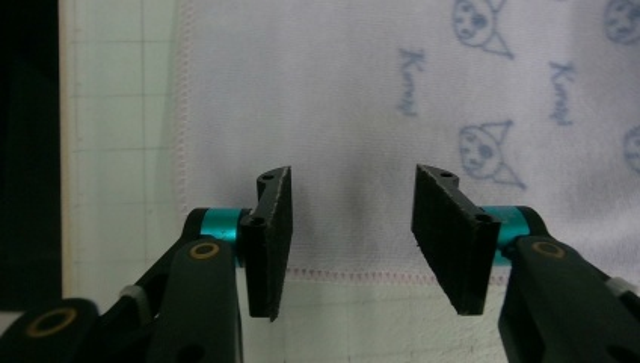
### What depth does the camera see the spot at pixel x=157, y=236 at?
About 11.6 cm

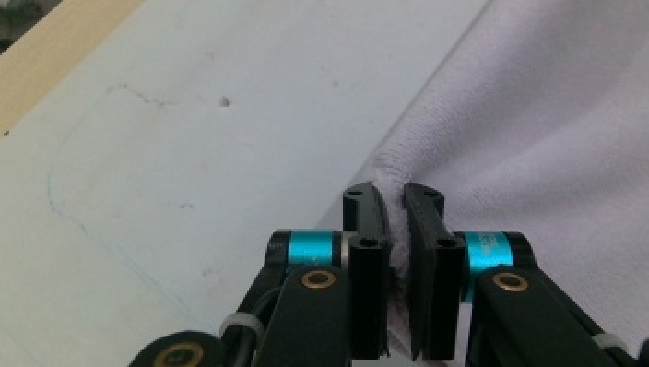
### What depth does the camera see the spot at pixel x=565, y=111 at?
About 17.3 cm

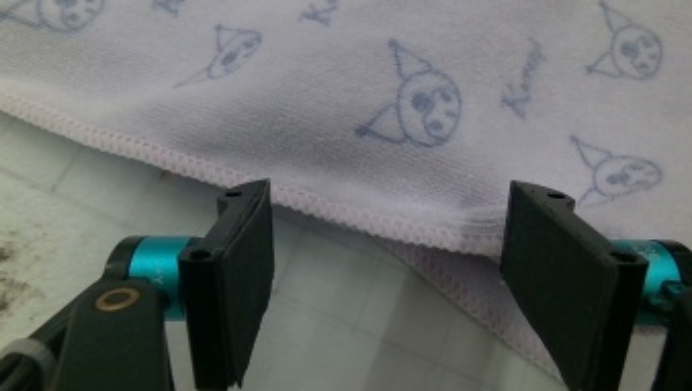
### What depth does the camera see the spot at pixel x=486, y=148 at?
About 11.8 cm

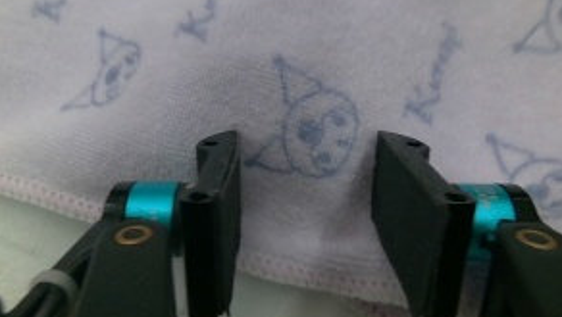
### What depth does the camera see the spot at pixel x=470, y=4 at?
About 11.4 cm

